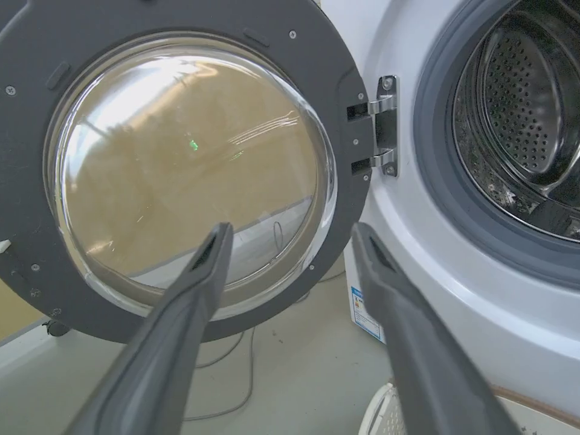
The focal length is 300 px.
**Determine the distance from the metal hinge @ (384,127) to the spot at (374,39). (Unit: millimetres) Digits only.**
111

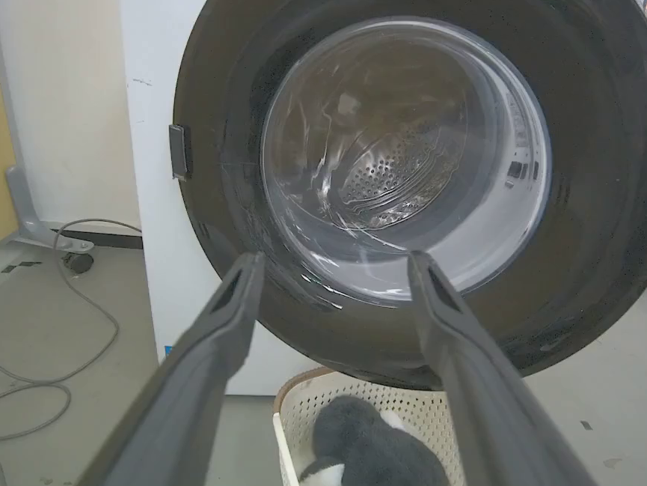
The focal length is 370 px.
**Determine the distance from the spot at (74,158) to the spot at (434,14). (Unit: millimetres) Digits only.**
985

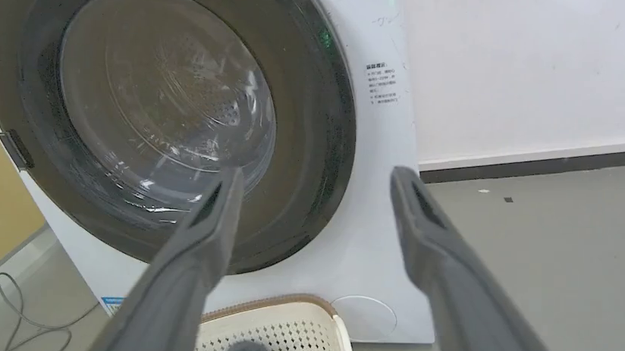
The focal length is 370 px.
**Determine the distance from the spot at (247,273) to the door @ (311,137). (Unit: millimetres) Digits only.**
281

